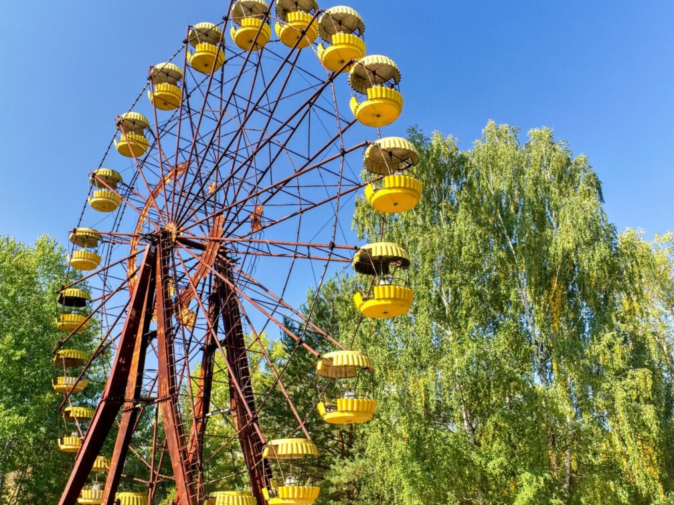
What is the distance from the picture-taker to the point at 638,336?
18.6 meters

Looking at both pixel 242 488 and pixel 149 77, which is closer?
pixel 149 77

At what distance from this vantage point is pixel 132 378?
13.6m

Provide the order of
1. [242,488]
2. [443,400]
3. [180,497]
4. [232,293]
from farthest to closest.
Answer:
[242,488]
[443,400]
[232,293]
[180,497]

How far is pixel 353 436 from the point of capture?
84.9 ft

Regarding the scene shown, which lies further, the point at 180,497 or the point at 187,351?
the point at 187,351

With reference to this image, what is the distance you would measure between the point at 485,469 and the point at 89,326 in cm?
1290

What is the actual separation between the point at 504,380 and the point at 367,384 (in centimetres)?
427

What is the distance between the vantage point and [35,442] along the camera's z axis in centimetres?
2281

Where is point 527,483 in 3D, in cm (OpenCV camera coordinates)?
(498, 604, 1564)

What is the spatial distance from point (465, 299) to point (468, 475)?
203 inches

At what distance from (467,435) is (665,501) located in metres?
5.19

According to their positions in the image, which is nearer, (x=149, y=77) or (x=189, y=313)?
(x=189, y=313)

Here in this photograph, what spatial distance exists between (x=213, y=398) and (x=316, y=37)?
22624 millimetres

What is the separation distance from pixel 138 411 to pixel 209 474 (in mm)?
16811

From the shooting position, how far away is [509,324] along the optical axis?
18.0 meters

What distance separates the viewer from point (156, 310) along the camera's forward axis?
1392 cm

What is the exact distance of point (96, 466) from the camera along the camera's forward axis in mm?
16065

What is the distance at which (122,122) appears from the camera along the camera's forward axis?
19435 mm

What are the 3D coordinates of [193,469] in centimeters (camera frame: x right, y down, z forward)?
(-306, 462, 1241)

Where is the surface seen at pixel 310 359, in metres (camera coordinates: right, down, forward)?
(-1.19, 4.72, 25.91)

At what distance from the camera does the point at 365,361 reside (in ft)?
39.1

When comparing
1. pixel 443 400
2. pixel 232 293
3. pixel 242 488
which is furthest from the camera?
pixel 242 488
